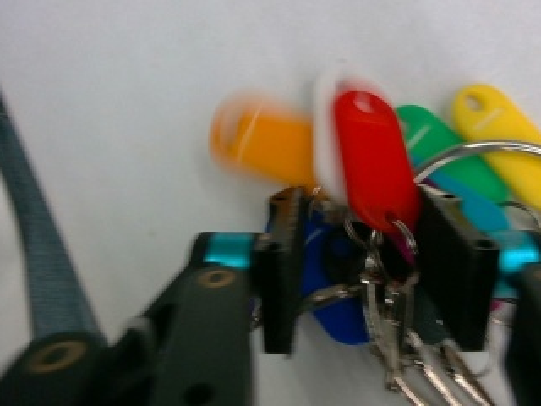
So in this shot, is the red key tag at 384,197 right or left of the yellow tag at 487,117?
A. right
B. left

B.

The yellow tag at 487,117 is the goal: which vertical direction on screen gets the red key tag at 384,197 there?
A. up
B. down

A.

